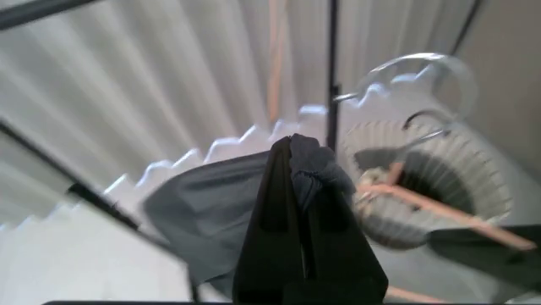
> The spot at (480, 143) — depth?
Around 139.8 cm.
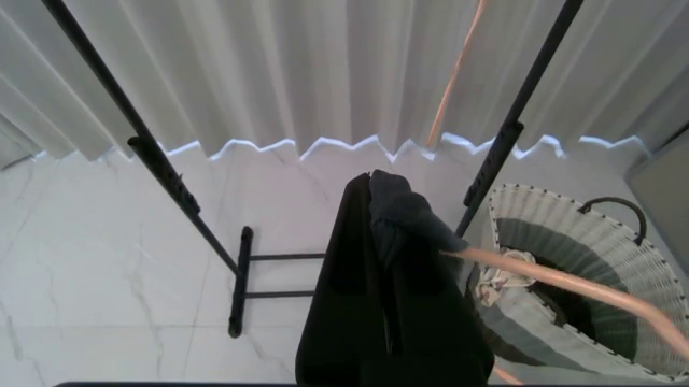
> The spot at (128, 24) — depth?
Around 110.1 cm.
